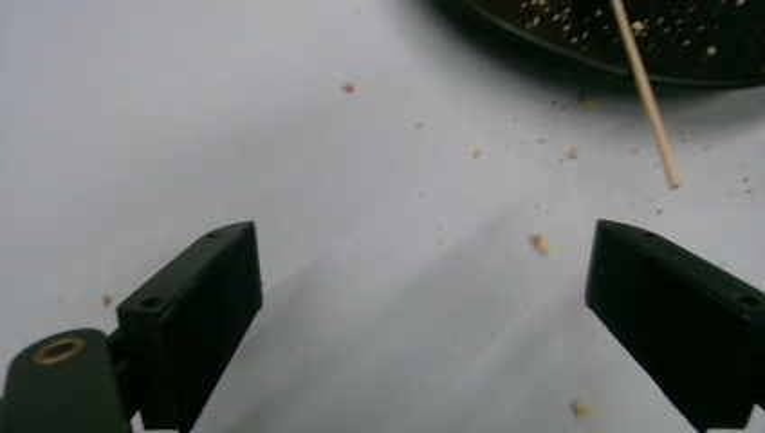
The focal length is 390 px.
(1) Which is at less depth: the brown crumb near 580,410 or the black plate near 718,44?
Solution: the brown crumb
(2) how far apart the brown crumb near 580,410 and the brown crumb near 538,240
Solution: 5.1 cm
